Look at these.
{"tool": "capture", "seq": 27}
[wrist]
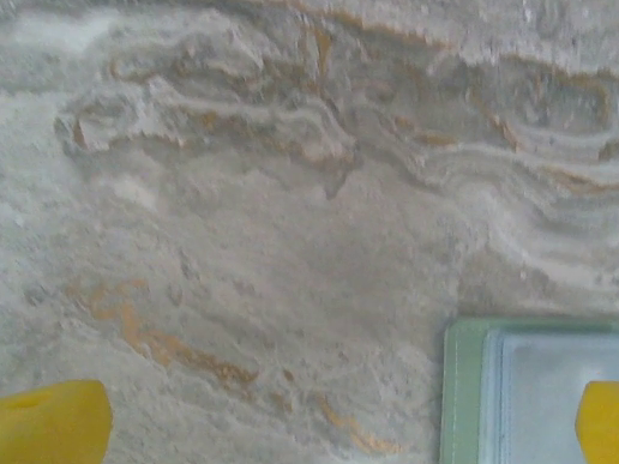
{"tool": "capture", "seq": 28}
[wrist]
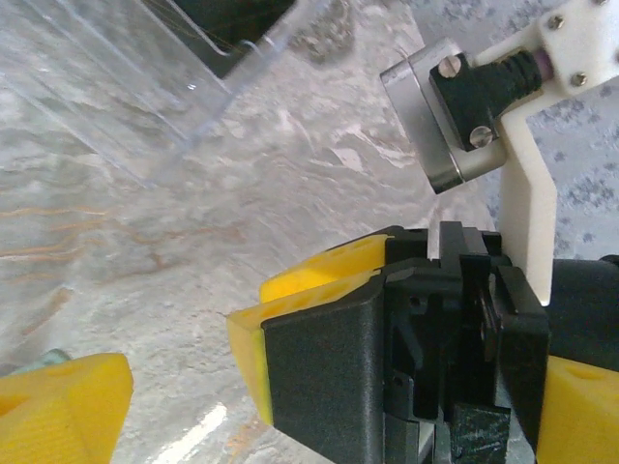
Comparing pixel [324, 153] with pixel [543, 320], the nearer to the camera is pixel [543, 320].
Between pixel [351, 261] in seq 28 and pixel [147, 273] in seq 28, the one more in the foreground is pixel [351, 261] in seq 28.
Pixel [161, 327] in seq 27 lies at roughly 163 millimeters from the camera.
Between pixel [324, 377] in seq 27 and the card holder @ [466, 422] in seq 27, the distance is 51 millimeters.
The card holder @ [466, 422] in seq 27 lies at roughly 158 millimeters from the camera.
